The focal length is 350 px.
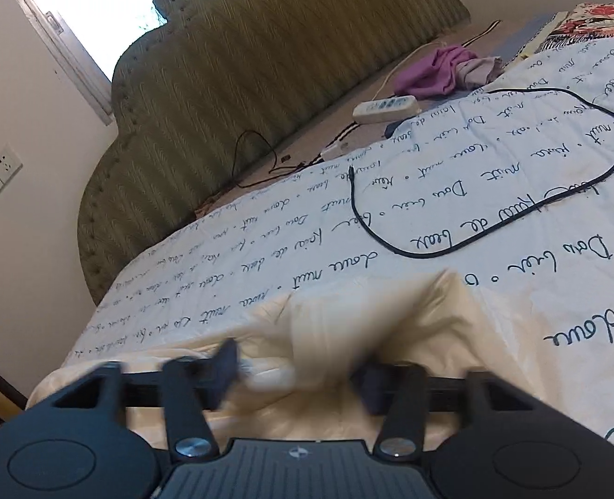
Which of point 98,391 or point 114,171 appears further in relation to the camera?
point 114,171

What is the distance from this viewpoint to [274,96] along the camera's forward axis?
108.1 centimetres

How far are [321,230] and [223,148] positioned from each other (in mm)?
736

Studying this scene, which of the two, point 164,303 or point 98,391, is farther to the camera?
point 164,303

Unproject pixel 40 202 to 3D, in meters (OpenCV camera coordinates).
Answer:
(-0.810, -0.155, 0.829)

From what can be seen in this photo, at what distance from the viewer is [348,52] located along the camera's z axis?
1.18 meters

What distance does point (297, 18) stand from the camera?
1.05m

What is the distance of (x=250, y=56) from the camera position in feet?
3.32

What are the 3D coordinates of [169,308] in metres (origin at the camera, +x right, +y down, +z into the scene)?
(-0.209, 0.088, 0.497)

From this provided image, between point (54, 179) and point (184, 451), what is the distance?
1.11m

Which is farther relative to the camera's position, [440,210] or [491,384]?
[440,210]

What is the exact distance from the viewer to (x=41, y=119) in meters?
0.79

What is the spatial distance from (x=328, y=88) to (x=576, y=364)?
1.22 metres

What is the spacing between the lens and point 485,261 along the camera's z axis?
0.24 meters

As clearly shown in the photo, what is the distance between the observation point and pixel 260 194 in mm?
614

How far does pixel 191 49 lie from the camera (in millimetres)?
918

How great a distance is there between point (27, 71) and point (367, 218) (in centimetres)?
113.7
